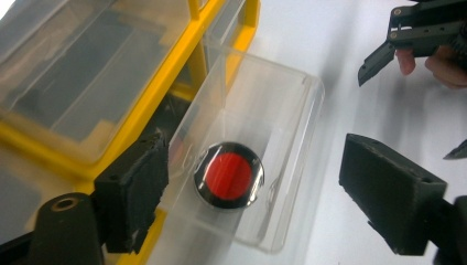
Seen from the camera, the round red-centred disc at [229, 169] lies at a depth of 21.3 cm.
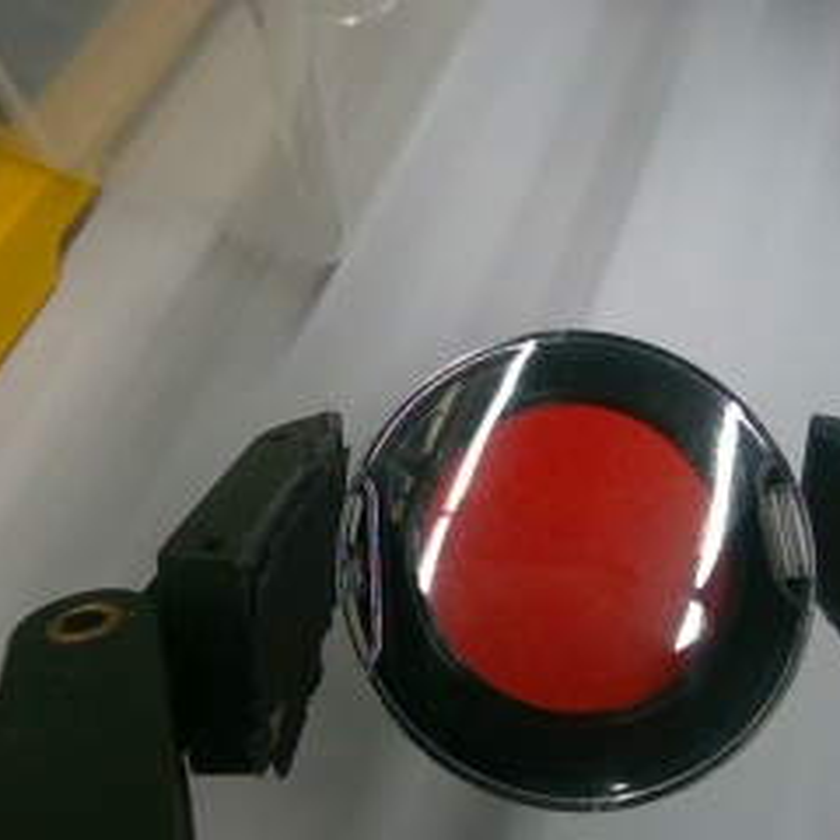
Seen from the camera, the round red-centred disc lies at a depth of 8.3 cm.
